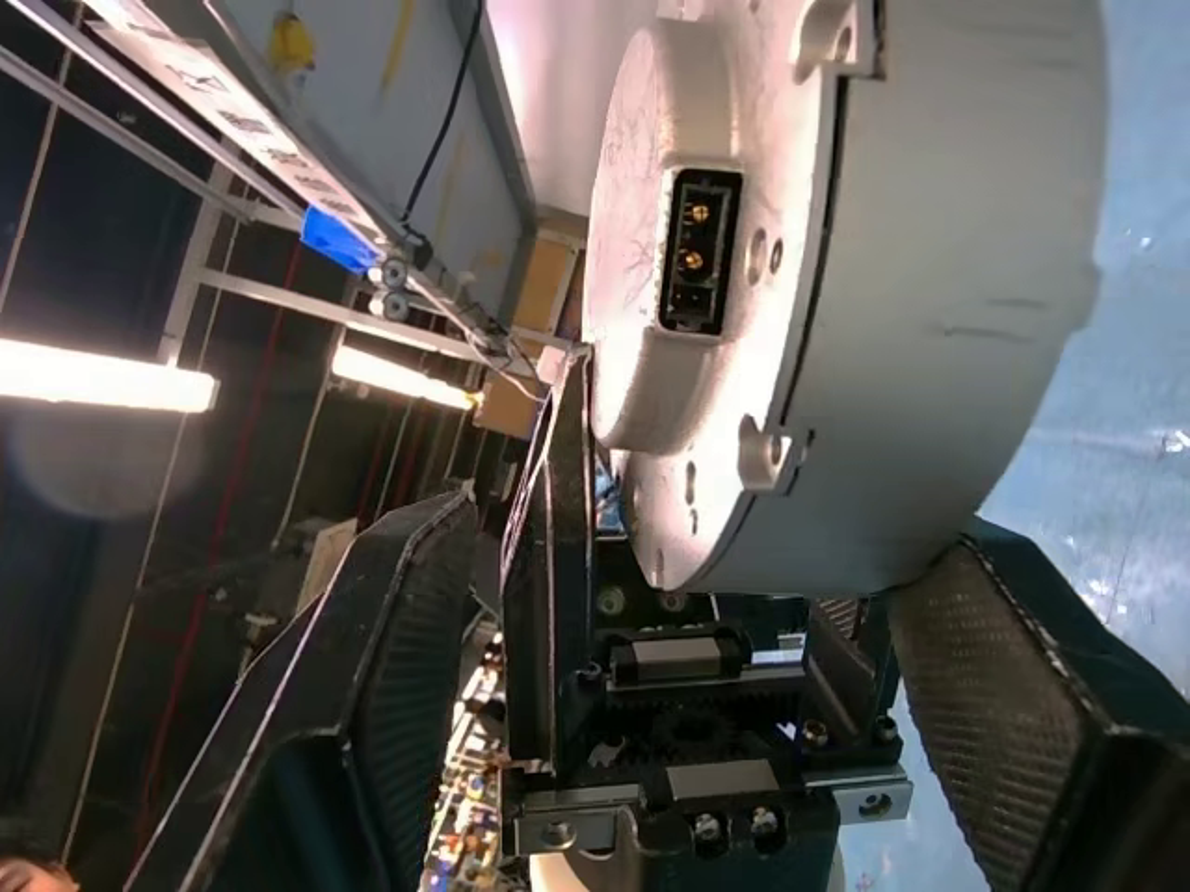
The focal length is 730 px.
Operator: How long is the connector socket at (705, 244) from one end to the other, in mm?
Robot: 16 millimeters
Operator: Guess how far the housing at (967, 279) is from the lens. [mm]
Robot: 62 millimeters
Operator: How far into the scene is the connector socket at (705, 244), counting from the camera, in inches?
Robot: 2.9 inches
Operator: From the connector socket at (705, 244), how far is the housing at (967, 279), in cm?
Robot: 2.5 centimeters
